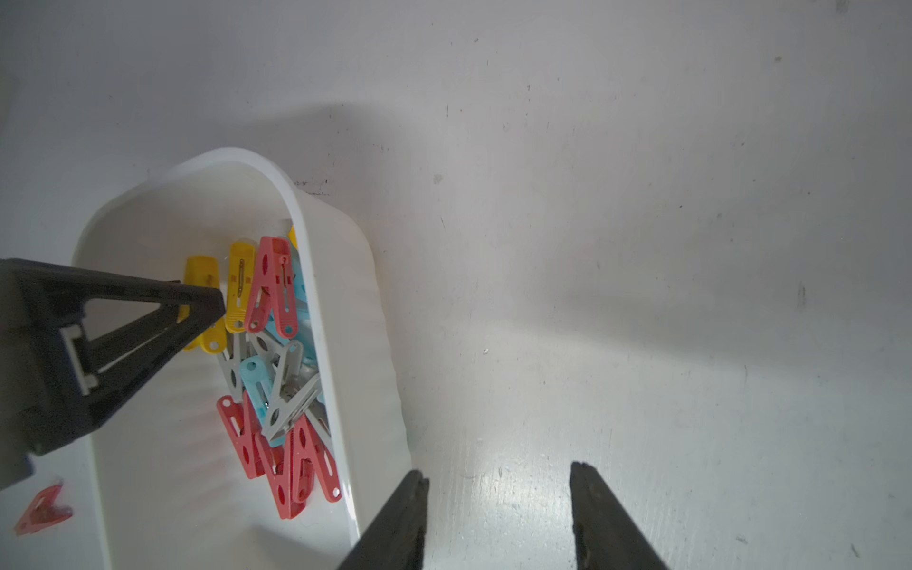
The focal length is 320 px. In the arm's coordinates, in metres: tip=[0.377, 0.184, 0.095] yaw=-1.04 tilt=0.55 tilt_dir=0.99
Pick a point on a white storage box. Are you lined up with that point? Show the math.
White storage box: pixel (188, 513)
Going straight down, the gripper lands at: (511, 397)
Error right in the image ≈ -0.189 m
Error up in the image ≈ -0.072 m
Image right, in the arm's axes = (cos(yaw), sin(yaw)) = (cos(-1.04), sin(-1.04)) = (0.506, -0.862)
Image up, in the arm's axes = (-sin(yaw), cos(yaw)) = (0.862, 0.506)
Move = error right × image right + error up × image up = -0.189 × (0.506, -0.862) + (-0.072) × (0.862, 0.506) = (-0.158, 0.126) m
New position = tip + move = (0.377, 0.184) + (-0.158, 0.126) = (0.219, 0.310) m
Length of the move = √((-0.158)² + 0.126²) = 0.202 m
Lined up (within 0.02 m)? 0.202 ≥ 0.02, so no
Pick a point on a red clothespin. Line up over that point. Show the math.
Red clothespin: pixel (273, 274)
Going straight down, the gripper lands at: (511, 397)
Error right in the image ≈ -0.134 m
Error up in the image ≈ 0.061 m
Image right, in the arm's axes = (cos(yaw), sin(yaw)) = (cos(-1.04), sin(-1.04)) = (0.506, -0.862)
Image up, in the arm's axes = (-sin(yaw), cos(yaw)) = (0.862, 0.506)
Move = error right × image right + error up × image up = -0.134 × (0.506, -0.862) + 0.061 × (0.862, 0.506) = (-0.015, 0.146) m
New position = tip + move = (0.377, 0.184) + (-0.015, 0.146) = (0.362, 0.330) m
Length of the move = √((-0.015)² + 0.146²) = 0.147 m
Lined up before the move (within 0.02 m)? 0.147 ≥ 0.02, so no
